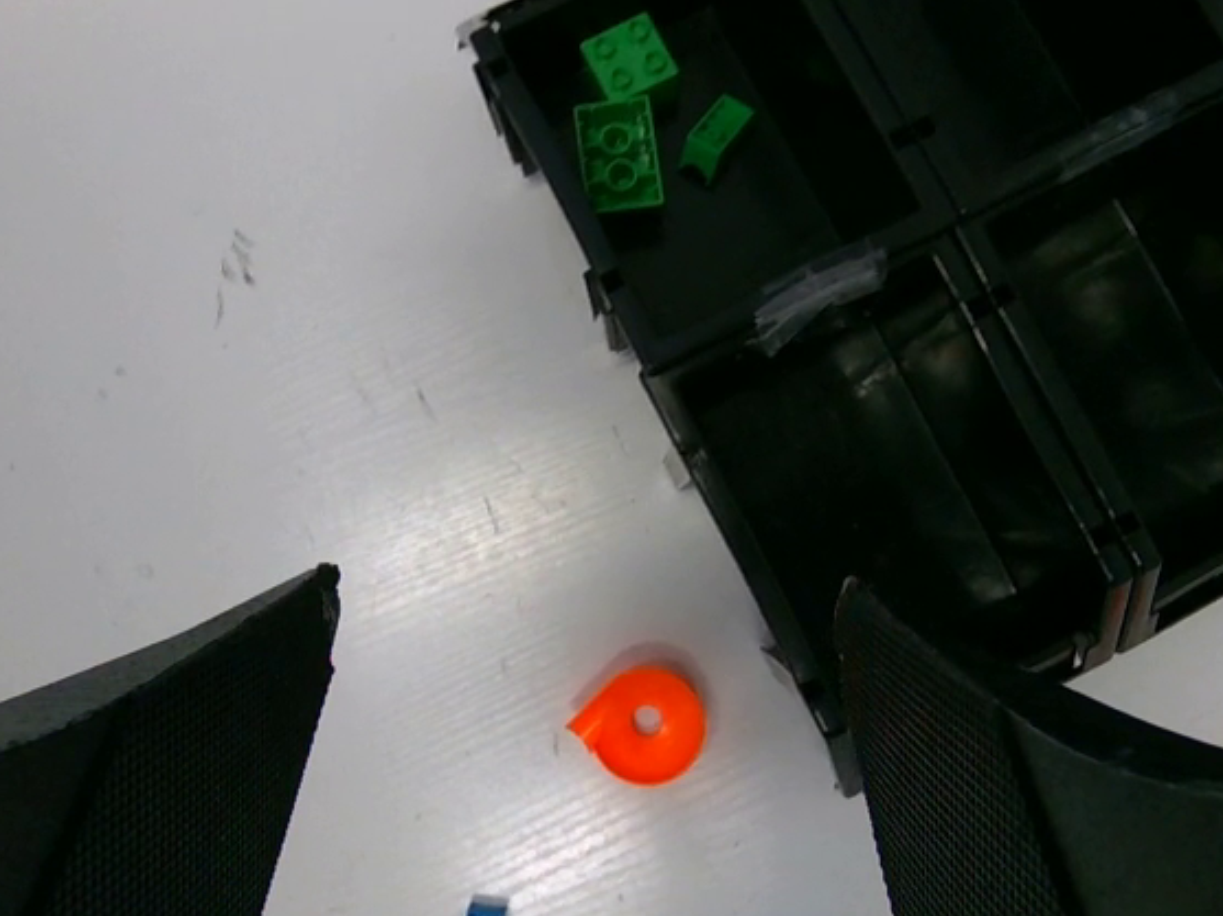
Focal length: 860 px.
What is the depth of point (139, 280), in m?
0.384
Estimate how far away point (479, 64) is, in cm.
30.8
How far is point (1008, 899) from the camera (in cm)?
8.3
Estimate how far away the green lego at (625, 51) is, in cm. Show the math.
Physical size: about 3.3 cm
Endpoints: (613, 26), (646, 93)
Size in pixels = sqrt((646 - 613)^2 + (93 - 26)^2) = 75 px
Depth = focal length * physical size / size in pixels = 860 * 3.3 / 75 = 37.8 cm
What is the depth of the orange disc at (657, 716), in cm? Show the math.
Physical size: about 4.8 cm
Endpoints: (607, 767), (690, 683)
Size in pixels = sqrt((690 - 607)^2 + (767 - 683)^2) = 118 px
Depth = focal length * physical size / size in pixels = 860 * 4.8 / 118 = 35.0 cm
